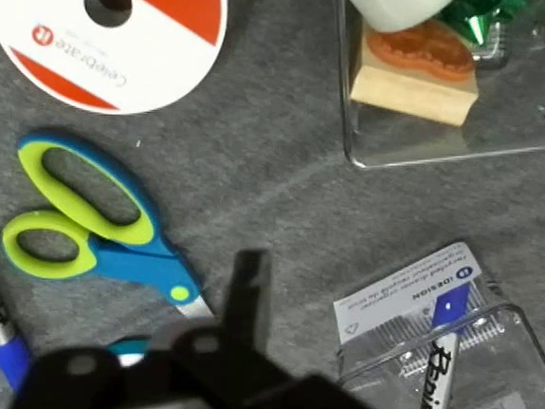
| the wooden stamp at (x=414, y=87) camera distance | 285 mm |
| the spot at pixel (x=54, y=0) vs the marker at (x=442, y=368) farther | the marker at (x=442, y=368) |
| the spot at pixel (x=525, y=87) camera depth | 329 mm |
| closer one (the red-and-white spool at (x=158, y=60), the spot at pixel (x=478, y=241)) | the red-and-white spool at (x=158, y=60) |
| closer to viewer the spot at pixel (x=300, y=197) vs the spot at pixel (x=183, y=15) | the spot at pixel (x=183, y=15) |
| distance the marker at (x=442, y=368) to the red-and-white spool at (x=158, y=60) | 229 mm |
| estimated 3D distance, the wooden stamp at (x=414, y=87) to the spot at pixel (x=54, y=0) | 155 mm |
